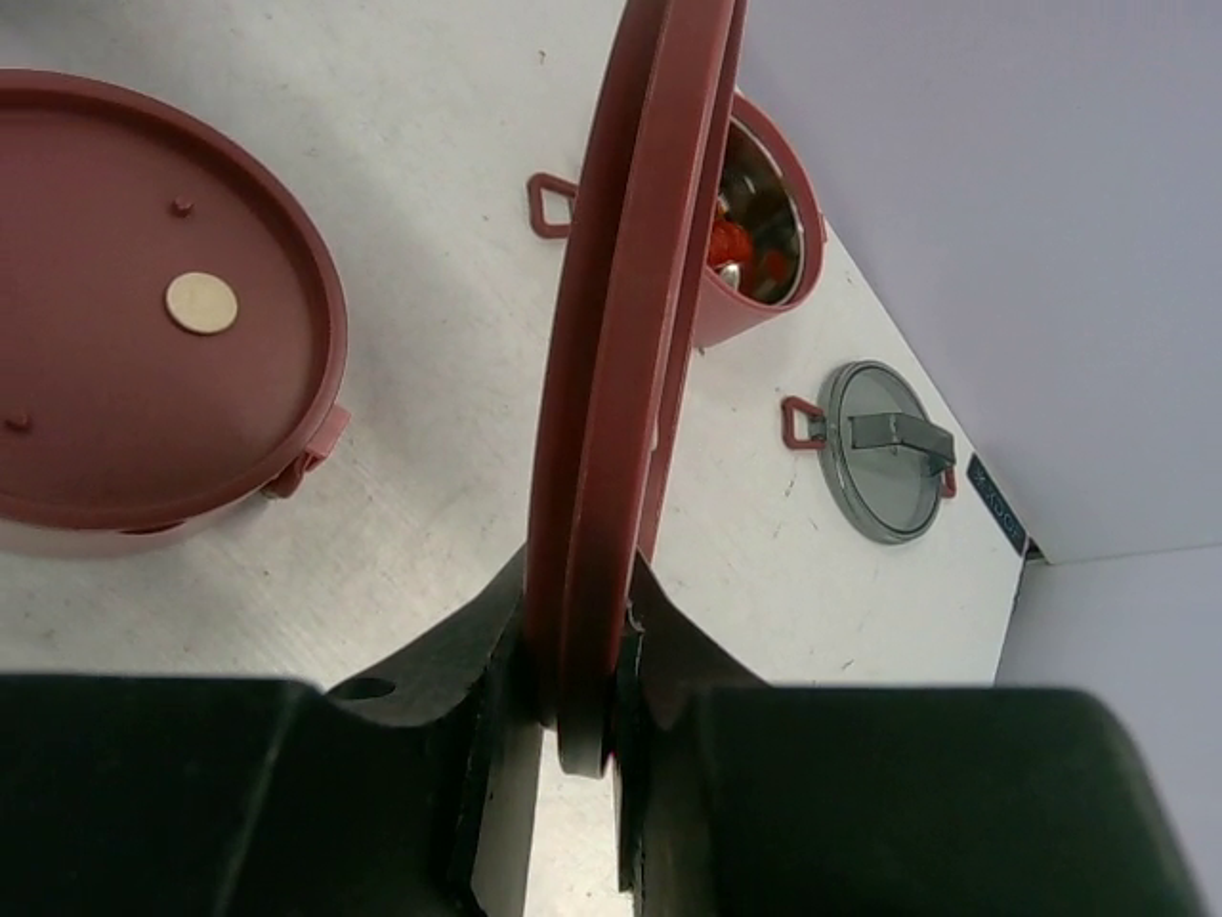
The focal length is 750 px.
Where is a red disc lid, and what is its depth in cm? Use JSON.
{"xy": [172, 300], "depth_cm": 24.2}
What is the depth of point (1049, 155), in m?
0.51
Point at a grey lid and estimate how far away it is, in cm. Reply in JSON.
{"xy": [884, 459], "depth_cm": 56.2}
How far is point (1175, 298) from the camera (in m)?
0.53
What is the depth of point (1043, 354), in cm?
60.9
